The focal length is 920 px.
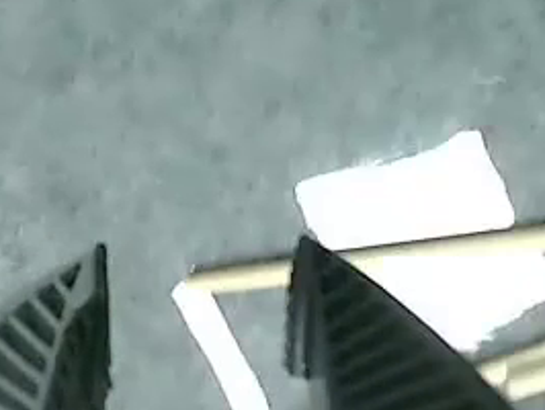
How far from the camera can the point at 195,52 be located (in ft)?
0.77

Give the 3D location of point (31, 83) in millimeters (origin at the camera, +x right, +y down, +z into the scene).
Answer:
(-67, -34, 250)

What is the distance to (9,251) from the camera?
270 mm

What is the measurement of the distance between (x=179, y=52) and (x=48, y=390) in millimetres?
148

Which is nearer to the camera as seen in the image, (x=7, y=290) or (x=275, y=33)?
(x=275, y=33)

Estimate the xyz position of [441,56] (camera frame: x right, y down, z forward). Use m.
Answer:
(0.040, -0.035, 0.222)

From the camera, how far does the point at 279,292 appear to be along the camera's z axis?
0.831 ft

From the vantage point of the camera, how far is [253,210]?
246 mm

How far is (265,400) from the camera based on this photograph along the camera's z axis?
265 millimetres

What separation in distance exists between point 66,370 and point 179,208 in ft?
0.47

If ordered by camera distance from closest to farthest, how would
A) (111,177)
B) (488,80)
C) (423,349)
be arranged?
(423,349), (488,80), (111,177)

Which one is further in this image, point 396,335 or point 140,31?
point 140,31

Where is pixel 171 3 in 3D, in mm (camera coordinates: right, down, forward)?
(-26, -52, 233)

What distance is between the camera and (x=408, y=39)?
0.22 meters

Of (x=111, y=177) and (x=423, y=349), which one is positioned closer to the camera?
(x=423, y=349)

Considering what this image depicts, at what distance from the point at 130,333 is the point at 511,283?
0.347 feet

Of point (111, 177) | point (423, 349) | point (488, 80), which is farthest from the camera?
point (111, 177)

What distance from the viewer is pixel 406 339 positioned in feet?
0.37

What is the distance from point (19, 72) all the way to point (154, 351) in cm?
8.8

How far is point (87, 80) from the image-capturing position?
0.25 m

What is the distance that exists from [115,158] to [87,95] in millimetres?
19

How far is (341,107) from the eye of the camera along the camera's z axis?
0.23 metres

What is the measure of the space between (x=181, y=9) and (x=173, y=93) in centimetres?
2.2
